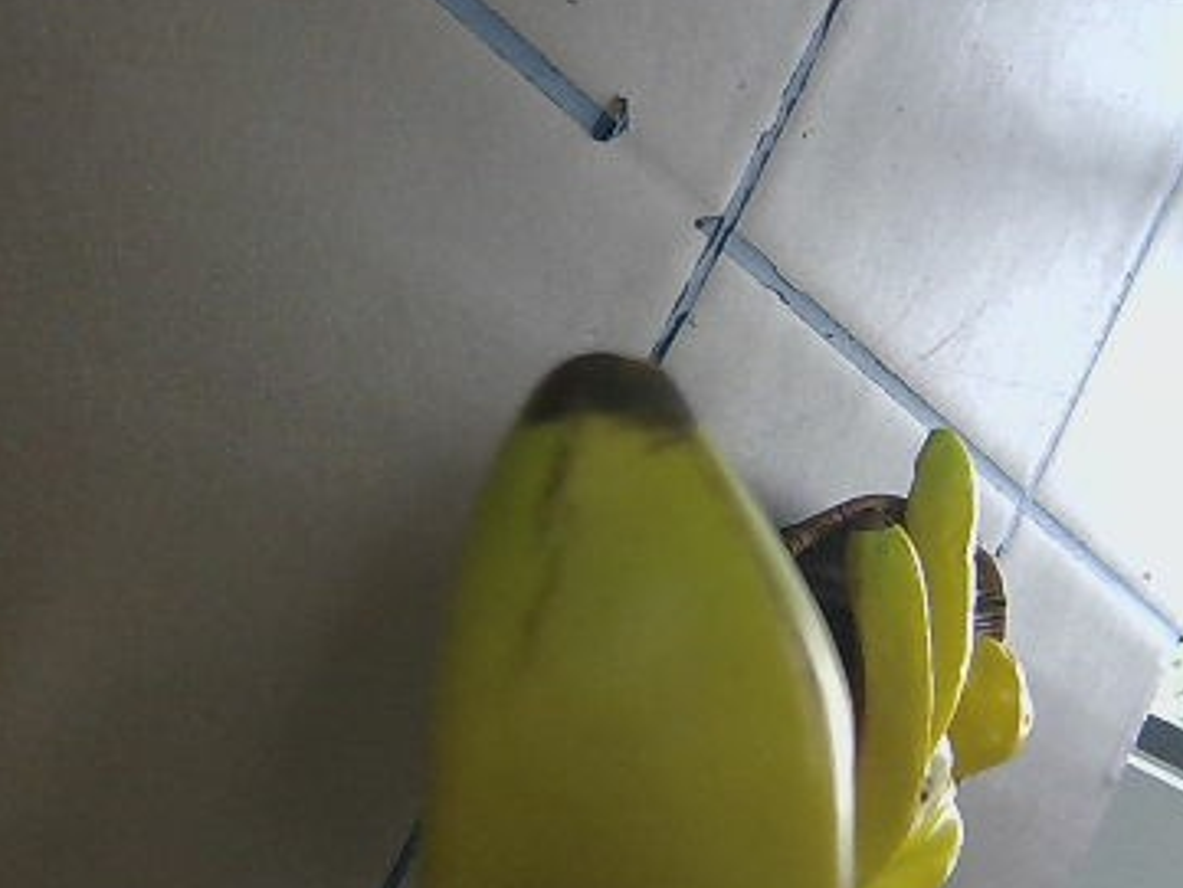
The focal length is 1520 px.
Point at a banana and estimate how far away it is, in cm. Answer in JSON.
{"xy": [945, 489], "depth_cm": 67.5}
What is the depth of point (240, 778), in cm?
51.7
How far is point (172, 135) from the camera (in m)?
0.429
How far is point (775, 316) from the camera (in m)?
0.667
